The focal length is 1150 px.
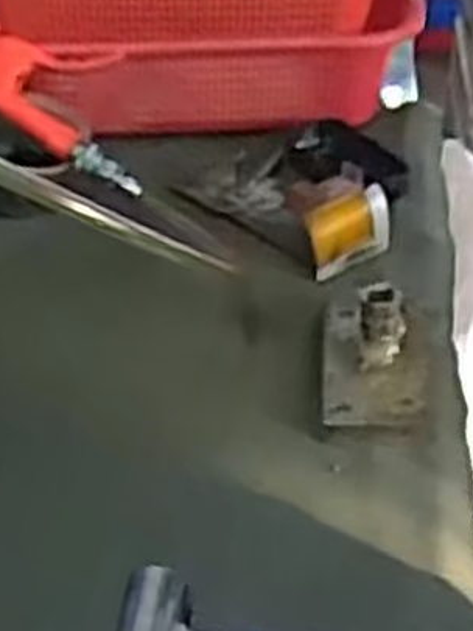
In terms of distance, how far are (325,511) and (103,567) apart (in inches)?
4.86

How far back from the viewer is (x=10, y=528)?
0.575 metres

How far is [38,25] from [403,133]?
30.7 cm

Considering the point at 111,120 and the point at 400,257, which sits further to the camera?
the point at 111,120

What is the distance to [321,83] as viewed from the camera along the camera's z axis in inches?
36.69

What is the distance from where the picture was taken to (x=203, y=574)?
54.2 cm

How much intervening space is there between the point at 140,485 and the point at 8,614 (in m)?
0.097

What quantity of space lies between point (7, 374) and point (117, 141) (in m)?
0.318

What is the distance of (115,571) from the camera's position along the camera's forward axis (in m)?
0.555

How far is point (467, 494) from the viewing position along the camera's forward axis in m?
0.616

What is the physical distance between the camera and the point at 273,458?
637mm

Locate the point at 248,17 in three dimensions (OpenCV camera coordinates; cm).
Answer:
(0.8, -23.0, 93.1)

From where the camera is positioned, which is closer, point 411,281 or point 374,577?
point 374,577

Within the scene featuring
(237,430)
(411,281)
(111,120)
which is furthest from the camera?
(111,120)

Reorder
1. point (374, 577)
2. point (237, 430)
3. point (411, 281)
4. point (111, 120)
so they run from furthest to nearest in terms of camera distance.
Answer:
point (111, 120) > point (411, 281) > point (237, 430) > point (374, 577)

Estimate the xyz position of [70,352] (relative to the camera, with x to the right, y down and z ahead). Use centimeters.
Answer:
(-10.0, 2.3, 69.4)

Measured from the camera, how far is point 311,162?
0.903 m

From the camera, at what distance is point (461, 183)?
1.369m

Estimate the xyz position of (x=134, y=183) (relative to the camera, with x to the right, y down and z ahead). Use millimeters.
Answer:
(-72, -92, 822)

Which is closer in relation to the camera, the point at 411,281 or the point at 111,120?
the point at 411,281

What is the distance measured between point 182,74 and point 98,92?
66mm

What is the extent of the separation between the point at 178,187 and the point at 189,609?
42.0 centimetres

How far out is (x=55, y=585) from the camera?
55.8cm
